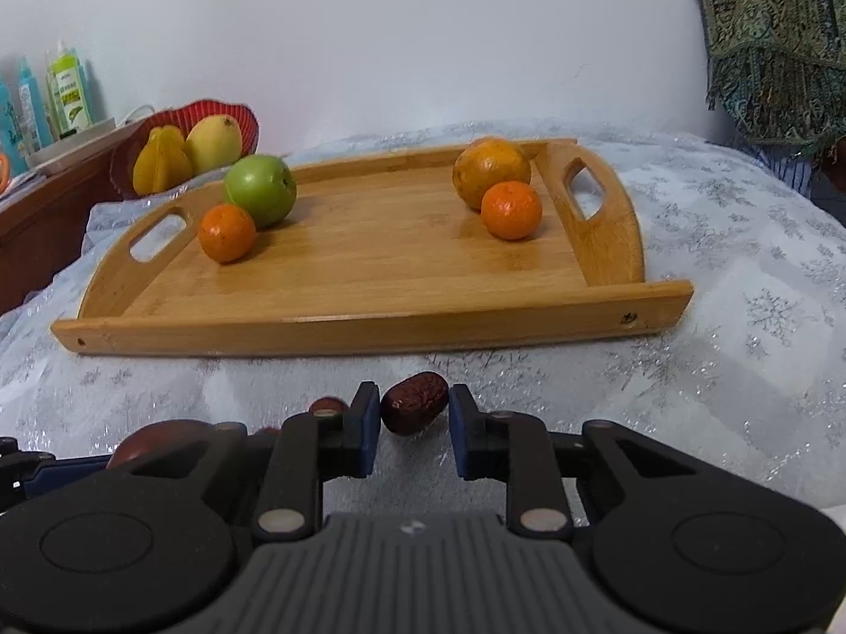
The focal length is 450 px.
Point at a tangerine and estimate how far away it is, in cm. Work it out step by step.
Location: (511, 211)
Edge pixels: (481, 210), (542, 210)
Apparent span = 542 - 481 = 61 px
Real span ~ 3.6 cm
Distance from the camera = focal length * real span / apparent span = 450 * 3.6 / 61 = 26.6 cm
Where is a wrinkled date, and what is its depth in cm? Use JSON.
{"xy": [411, 404], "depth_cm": 14.1}
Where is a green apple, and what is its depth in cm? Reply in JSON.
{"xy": [261, 184], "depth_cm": 31.2}
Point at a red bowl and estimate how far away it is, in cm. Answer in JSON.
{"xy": [186, 116], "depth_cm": 59.8}
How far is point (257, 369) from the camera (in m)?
0.217
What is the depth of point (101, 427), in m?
0.192
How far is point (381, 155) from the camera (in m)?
0.411
